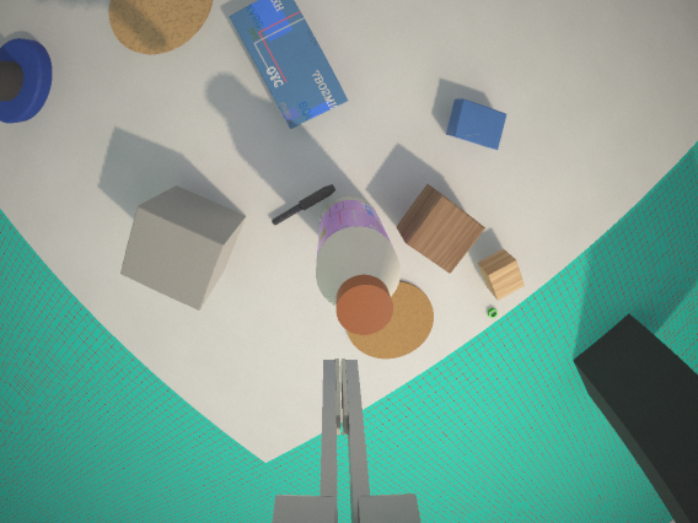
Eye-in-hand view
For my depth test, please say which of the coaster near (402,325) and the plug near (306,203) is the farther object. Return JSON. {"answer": "coaster"}
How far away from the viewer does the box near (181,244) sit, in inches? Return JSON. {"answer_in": 10.4}
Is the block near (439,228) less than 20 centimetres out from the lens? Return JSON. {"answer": false}
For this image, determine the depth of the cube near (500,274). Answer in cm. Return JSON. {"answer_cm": 34.3}
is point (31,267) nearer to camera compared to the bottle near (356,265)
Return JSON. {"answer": false}
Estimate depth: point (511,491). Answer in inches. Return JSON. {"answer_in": 66.7}
